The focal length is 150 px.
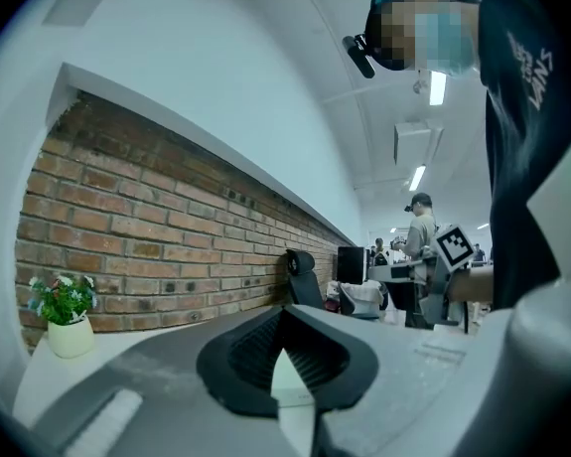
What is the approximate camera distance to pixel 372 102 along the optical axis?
1.634 meters

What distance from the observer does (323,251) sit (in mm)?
1668

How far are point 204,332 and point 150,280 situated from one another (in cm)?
48.6

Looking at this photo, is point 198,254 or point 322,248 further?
point 322,248

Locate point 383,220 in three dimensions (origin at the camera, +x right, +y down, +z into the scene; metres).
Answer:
(3.118, -0.266, 4.301)

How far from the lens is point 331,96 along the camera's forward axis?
5.010ft

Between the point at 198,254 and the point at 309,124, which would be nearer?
the point at 198,254

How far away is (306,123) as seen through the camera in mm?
1104

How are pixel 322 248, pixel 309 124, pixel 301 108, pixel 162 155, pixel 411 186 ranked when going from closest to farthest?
pixel 162 155 → pixel 301 108 → pixel 309 124 → pixel 322 248 → pixel 411 186

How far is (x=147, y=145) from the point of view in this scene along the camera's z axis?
13.57 inches

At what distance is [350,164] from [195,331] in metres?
3.540

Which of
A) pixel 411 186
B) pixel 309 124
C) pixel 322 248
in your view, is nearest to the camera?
pixel 309 124

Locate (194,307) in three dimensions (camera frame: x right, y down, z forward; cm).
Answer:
(-33.8, 29.7, 46.5)

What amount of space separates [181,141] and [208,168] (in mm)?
151

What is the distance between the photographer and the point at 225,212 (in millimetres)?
629

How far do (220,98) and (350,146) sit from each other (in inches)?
106.05

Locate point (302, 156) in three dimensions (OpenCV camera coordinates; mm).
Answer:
(121, -502, 982)

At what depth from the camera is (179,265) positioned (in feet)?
1.447

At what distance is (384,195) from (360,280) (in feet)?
11.723

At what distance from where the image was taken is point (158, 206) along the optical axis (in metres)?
0.393

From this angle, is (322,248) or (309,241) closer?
(309,241)

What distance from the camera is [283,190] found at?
2.743ft

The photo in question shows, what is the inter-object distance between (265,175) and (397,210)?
194.29 inches
